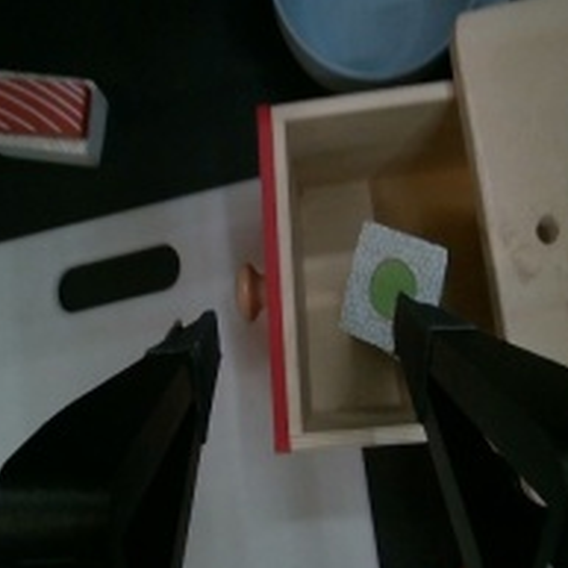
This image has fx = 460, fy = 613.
> Depth of the red-and-white striped toy seen at (36,110) from the viewer? Tell me briefly.
Maybe 30.7cm.
> Give me the range from the camera to the spot at pixel (378,178). Tell me briefly.
It's about 30.5cm away.
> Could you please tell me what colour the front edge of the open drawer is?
The front edge of the drawer is red.
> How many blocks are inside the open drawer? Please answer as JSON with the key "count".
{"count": 1}
> What's the depth of the spot at pixel (363,178) in this frame? Tell me briefly.
I'd estimate 30.3cm.
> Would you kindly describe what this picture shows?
A gripper's dark fingers reach over an open wooden drawer holding a small patterned block, with a bowl and another block nearby on a dark surface and a pale board with an oblong slot below.
